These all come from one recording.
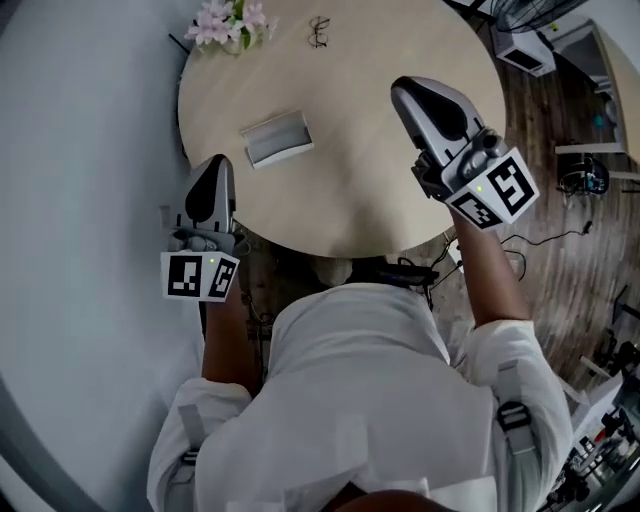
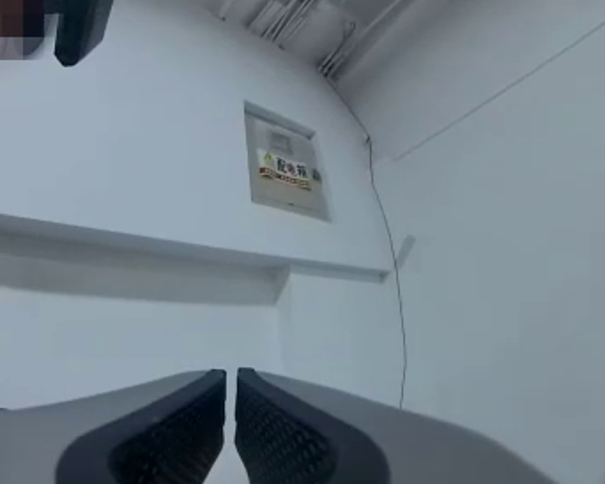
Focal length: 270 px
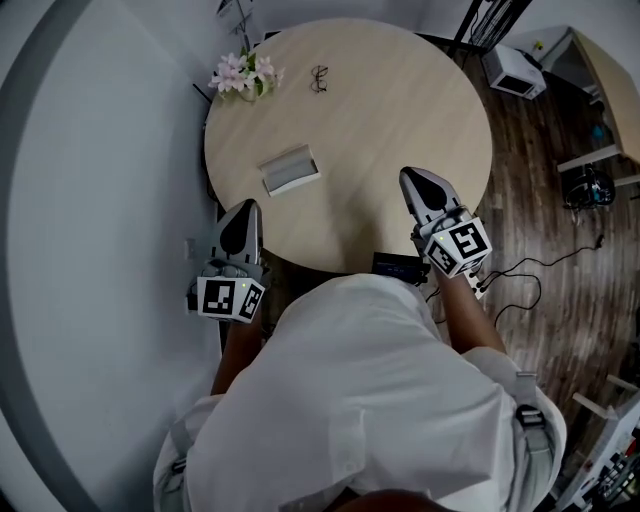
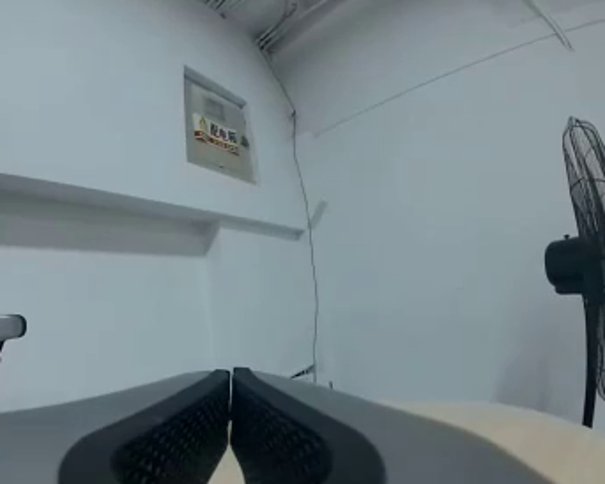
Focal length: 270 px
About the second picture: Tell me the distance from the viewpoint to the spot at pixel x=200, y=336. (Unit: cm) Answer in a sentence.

Looking through the camera, the spot at pixel x=200, y=336 is about 82.6 cm away.

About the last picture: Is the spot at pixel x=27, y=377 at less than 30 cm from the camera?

no

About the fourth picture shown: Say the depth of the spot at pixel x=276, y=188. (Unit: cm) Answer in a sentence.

The spot at pixel x=276, y=188 appears at a camera distance of 149.0 cm.

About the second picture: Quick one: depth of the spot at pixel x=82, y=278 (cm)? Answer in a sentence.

Relative to the camera, the spot at pixel x=82, y=278 sits at a depth of 62.5 cm.

